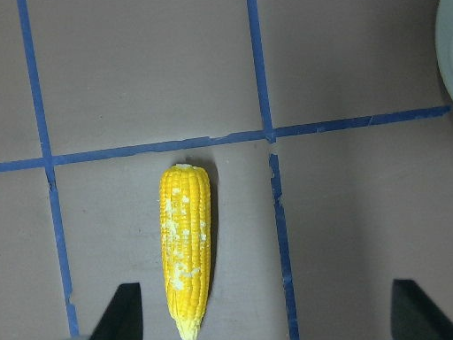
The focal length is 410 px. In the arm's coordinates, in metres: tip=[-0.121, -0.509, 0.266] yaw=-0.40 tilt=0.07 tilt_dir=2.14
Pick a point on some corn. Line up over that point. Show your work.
Corn: at (185, 182)
Spot straight below the gripper: (259, 181)
Error right in the picture ~ -0.070 m
Error up in the picture ~ 0.006 m
Picture right, in the arm's axes = (cos(yaw), sin(yaw)) = (cos(-0.40), sin(-0.40)) = (0.921, -0.389)
Picture up, in the arm's axes = (-sin(yaw), cos(yaw)) = (0.389, 0.921)
Move = error right * picture right + error up * picture up = -0.070 * (0.921, -0.389) + 0.006 * (0.389, 0.921) = (-0.062, 0.033) m
Goal = tip + move = (-0.121, -0.509) + (-0.062, 0.033) = (-0.183, -0.476) m
Distance to move = sqrt((-0.062)**2 + 0.033**2) = 0.070 m
Lined up before the move (within 0.02 m)? 0.070 >= 0.02, so no
